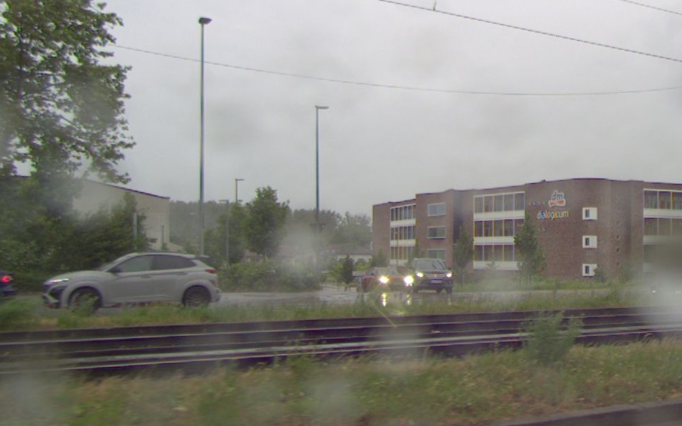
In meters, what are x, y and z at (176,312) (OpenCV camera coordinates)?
(-2.93, 1.76, 14.25)

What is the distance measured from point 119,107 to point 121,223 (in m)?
4.29

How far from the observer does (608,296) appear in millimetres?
17505

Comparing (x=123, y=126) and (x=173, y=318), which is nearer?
(x=173, y=318)

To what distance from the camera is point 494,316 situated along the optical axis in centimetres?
1521

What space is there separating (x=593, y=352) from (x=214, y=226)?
178ft

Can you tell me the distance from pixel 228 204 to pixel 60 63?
83.8ft

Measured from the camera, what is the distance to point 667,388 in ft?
21.4

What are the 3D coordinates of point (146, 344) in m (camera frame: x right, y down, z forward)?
(-2.95, 1.97, 12.15)

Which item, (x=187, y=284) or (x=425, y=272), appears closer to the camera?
(x=187, y=284)

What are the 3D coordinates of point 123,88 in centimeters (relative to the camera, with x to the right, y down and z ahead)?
(-757, -420, 2836)

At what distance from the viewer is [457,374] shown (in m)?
6.94

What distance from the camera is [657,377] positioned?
6.70 metres

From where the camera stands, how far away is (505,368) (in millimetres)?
7320

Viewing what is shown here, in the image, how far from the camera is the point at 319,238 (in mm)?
37615

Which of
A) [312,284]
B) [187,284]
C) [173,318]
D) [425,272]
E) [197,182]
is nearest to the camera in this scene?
[173,318]

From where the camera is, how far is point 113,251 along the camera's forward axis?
29095 millimetres

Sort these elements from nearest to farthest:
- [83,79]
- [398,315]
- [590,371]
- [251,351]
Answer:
[590,371], [251,351], [398,315], [83,79]

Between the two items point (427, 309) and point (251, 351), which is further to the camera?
point (427, 309)

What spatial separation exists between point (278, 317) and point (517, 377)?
7.70 meters

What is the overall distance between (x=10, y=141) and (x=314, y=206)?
13689mm

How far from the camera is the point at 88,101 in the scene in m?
26.9

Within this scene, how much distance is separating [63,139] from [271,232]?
17525mm
